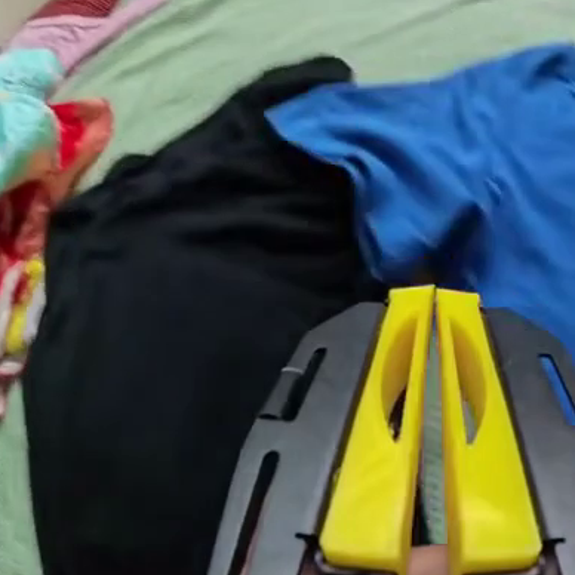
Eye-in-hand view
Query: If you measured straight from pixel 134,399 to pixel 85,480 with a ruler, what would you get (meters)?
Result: 0.057
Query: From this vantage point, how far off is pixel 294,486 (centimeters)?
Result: 7.2
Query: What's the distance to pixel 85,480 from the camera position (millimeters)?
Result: 217
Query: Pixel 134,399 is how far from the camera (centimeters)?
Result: 22.7
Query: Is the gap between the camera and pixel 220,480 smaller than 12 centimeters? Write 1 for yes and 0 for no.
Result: 0
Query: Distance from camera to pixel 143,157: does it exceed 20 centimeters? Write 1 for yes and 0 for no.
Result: 1
